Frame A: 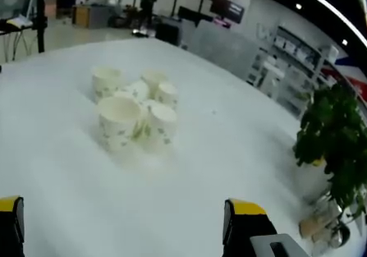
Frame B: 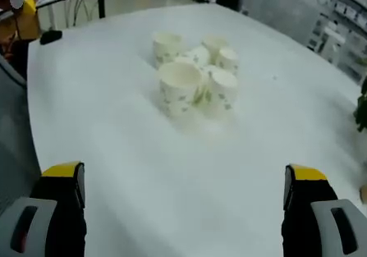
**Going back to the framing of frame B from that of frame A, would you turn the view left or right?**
Left.

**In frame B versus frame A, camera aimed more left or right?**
Left.

